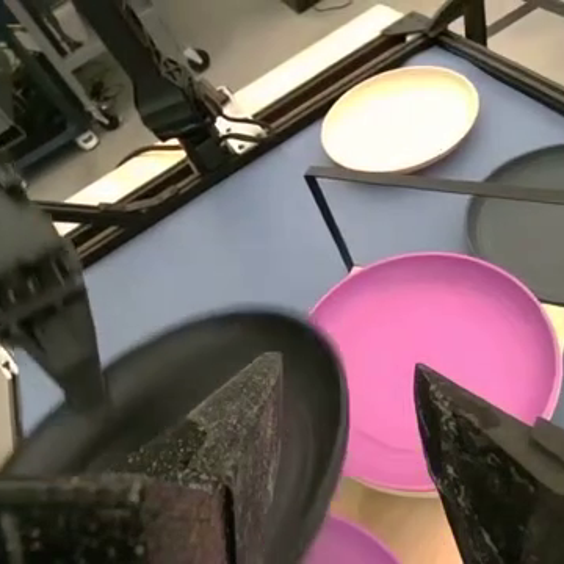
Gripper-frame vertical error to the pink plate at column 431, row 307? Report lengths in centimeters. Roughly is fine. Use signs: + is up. -11
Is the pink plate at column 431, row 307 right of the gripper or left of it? right
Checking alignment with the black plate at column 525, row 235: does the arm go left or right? right
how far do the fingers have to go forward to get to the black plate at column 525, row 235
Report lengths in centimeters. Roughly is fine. 38
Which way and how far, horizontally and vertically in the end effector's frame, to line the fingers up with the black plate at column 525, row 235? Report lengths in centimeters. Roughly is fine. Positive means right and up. 21, -7
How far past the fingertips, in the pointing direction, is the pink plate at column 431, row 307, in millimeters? 282
